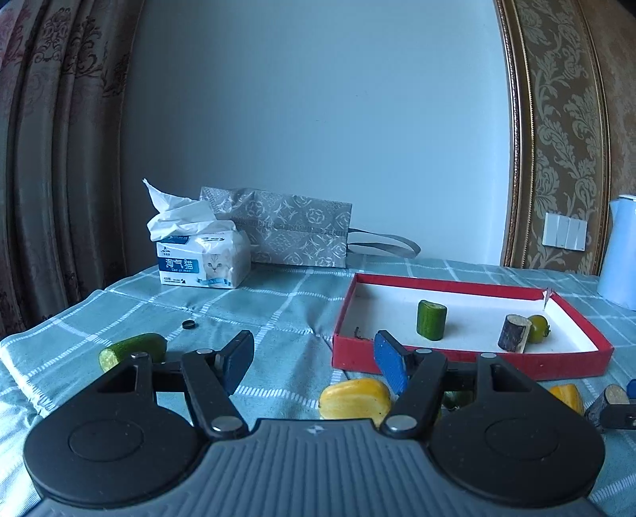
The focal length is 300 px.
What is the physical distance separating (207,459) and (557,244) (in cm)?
91.3

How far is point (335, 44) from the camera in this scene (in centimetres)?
68.5

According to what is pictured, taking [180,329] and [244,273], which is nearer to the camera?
[180,329]

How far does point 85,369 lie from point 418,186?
2.642 feet

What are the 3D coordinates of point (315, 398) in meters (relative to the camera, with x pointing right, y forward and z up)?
(0.000, 0.218, -0.104)

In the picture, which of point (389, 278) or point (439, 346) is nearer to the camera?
point (439, 346)

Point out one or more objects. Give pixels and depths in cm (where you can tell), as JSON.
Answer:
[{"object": "silver bag", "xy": [294, 231], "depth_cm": 53.5}, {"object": "tray", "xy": [469, 346]}, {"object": "tissue pack", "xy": [203, 259], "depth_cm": 41.1}]

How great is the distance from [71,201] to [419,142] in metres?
1.01

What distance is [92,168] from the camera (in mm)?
690

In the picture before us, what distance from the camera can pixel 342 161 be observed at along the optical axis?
2.554ft

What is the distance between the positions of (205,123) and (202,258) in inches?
24.28

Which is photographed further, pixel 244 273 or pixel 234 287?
pixel 244 273

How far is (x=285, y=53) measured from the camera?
28.19 inches

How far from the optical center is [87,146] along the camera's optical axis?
2.097 feet

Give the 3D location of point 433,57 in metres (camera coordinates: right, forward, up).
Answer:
(0.336, 0.641, 0.586)

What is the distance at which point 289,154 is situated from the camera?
798mm

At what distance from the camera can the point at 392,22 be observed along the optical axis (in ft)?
2.06

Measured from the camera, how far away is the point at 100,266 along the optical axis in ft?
2.54
